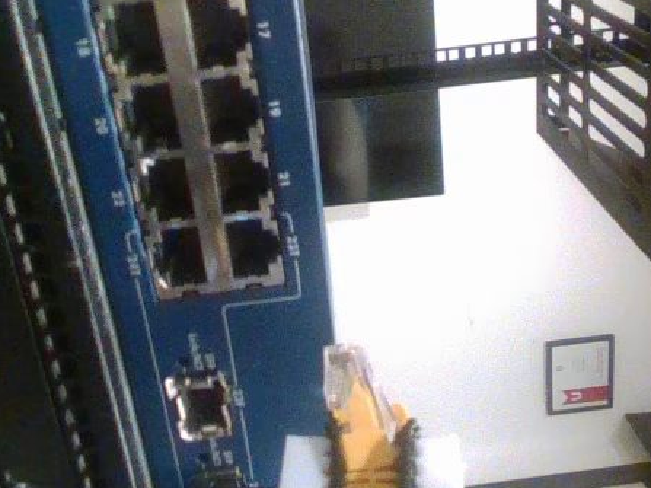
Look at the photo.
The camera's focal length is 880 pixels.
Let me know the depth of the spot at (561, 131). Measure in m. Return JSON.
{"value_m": 0.568}

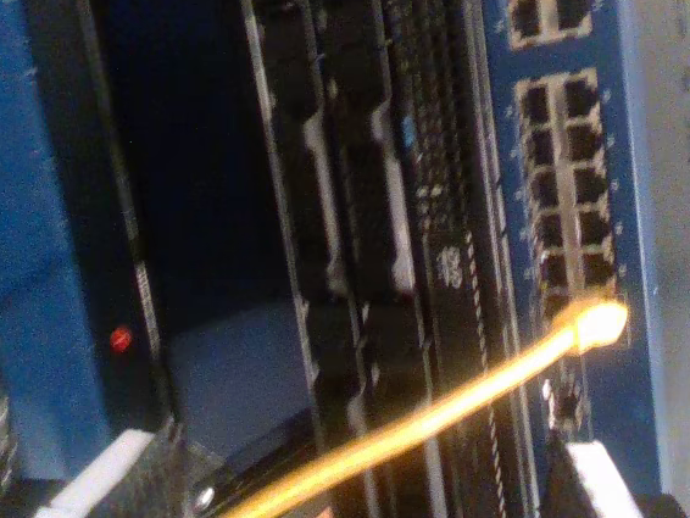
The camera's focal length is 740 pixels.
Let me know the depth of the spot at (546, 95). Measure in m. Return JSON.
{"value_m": 0.239}

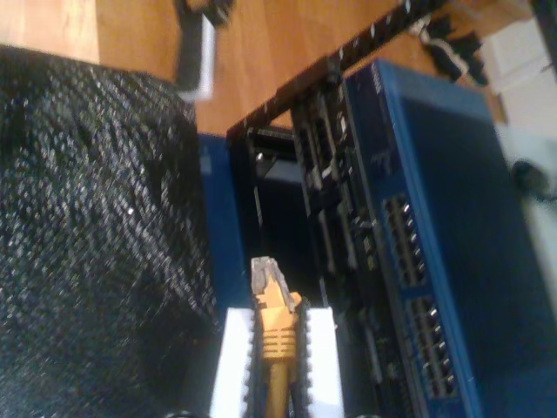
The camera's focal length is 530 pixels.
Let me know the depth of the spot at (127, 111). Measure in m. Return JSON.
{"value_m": 0.572}

